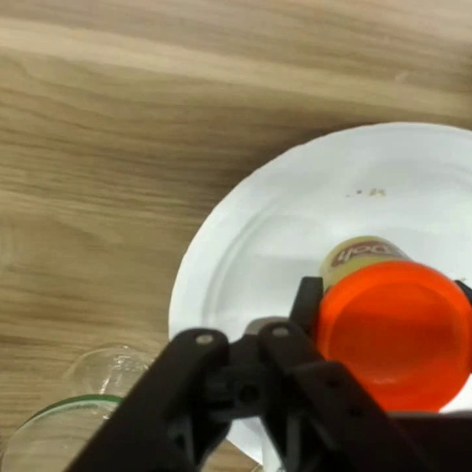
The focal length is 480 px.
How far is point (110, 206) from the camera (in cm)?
23.2
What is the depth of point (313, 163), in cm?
20.9
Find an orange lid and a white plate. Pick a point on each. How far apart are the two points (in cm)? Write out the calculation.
Orange lid: at (395, 328), depth ≈ 14.4 cm
White plate: at (427, 185), depth ≈ 22.8 cm
Offset in the image plane ≈ 6.2 cm
Depth offset = 22.8 - 14.4 = 8.4 cm
Distance = sqrt(offset in the image plane^2 + depth offset^2) = sqrt(6.2^2 + 8.4^2) = 10.4 cm
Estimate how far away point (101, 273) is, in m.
0.25
